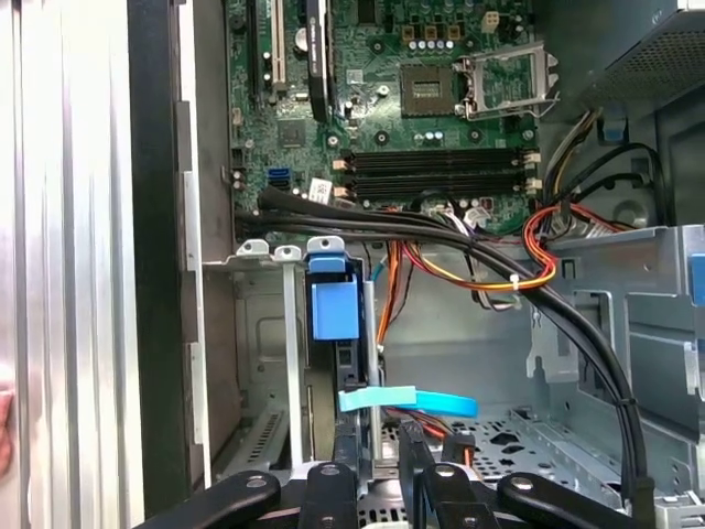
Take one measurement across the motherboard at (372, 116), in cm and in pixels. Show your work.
Actual span ≈ 24.4 cm
Endpoints: (230, 116), (534, 116)
Span in the image = 534 − 230 = 304 px
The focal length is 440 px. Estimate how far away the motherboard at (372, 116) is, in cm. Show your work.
Depth = focal length × actual span / span in the image = 440 × 24.4 / 304 = 35.3 cm
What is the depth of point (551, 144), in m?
0.361
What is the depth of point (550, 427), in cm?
33.4
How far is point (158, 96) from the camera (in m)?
0.189
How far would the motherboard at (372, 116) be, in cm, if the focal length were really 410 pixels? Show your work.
Depth = focal length × actual span / span in the image = 410 × 24.4 / 304 = 32.9 cm
